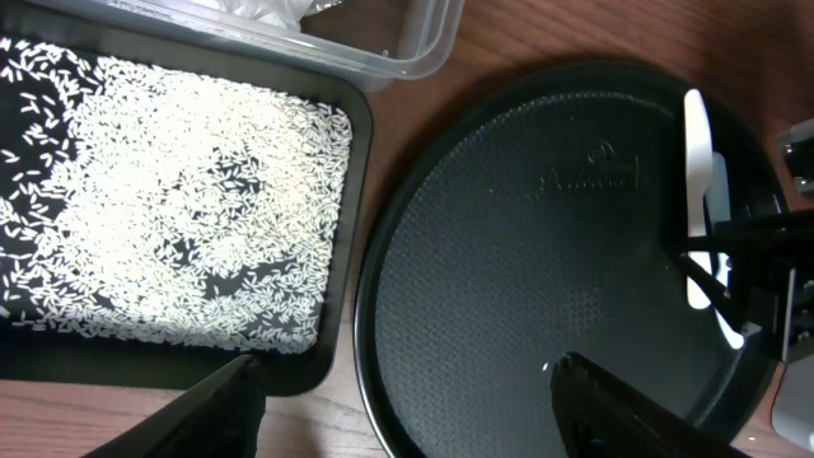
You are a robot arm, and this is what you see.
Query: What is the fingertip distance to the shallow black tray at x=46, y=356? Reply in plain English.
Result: The shallow black tray at x=46, y=356 lies roughly 25.7 centimeters from the fingertips.
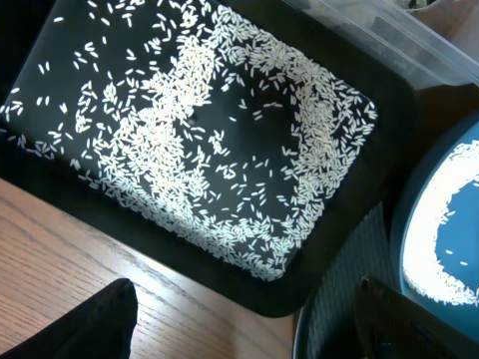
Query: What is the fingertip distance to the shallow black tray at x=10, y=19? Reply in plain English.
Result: The shallow black tray at x=10, y=19 lies roughly 24.0 centimeters from the fingertips.
